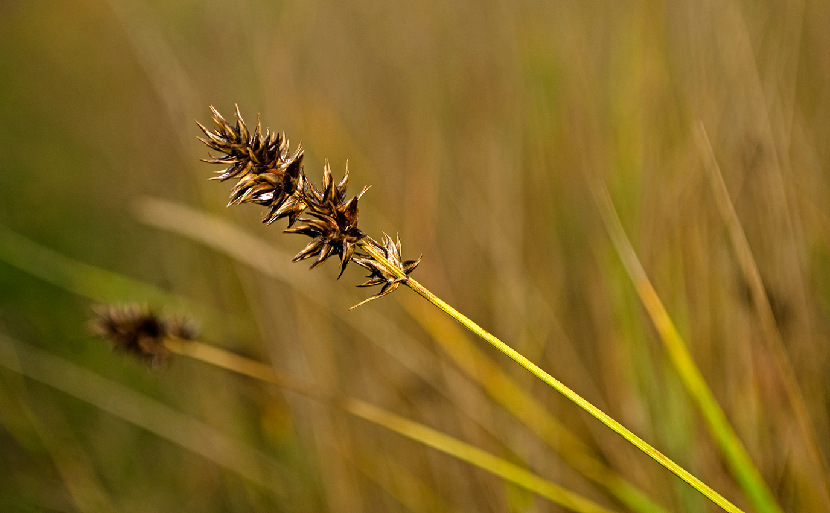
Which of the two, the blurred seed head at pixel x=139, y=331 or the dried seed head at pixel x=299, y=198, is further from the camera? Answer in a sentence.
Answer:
Of the pair the blurred seed head at pixel x=139, y=331 and the dried seed head at pixel x=299, y=198, the one farther out is the blurred seed head.
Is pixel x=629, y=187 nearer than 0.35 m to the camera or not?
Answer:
Yes
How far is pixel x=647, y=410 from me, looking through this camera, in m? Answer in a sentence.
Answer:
The image puts pixel x=647, y=410 at a depth of 0.161 m.
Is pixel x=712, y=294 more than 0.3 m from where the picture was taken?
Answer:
No
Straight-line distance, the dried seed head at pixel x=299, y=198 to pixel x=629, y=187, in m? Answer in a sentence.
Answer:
The dried seed head at pixel x=299, y=198 and pixel x=629, y=187 sit about 0.120 m from each other.
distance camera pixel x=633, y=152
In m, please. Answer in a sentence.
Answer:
From the lens, pixel x=633, y=152 is about 0.169 m away.
